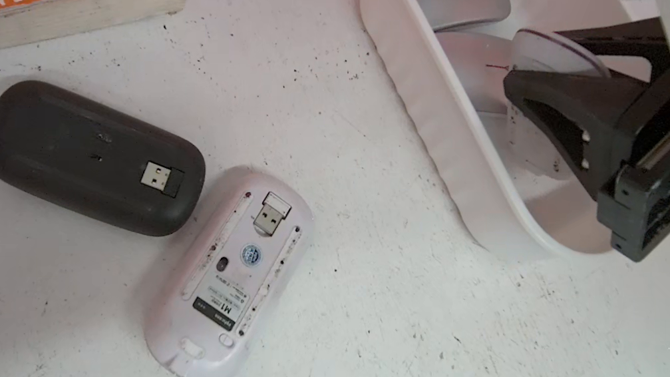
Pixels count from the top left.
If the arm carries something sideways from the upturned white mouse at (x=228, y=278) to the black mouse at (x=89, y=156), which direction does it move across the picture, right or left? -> left
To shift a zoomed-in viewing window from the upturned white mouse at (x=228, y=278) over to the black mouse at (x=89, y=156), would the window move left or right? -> left
